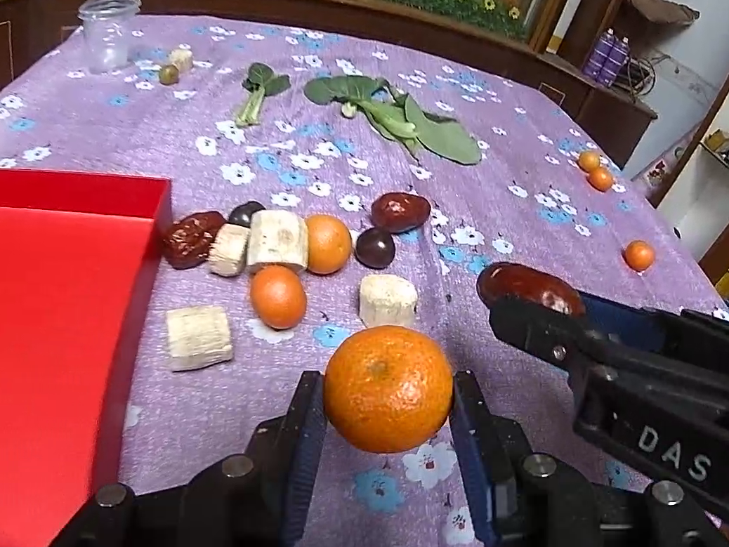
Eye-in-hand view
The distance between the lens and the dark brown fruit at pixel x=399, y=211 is 30.2 cm.
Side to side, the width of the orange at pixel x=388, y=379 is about 3.4 cm.
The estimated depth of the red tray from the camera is 16.6 cm.
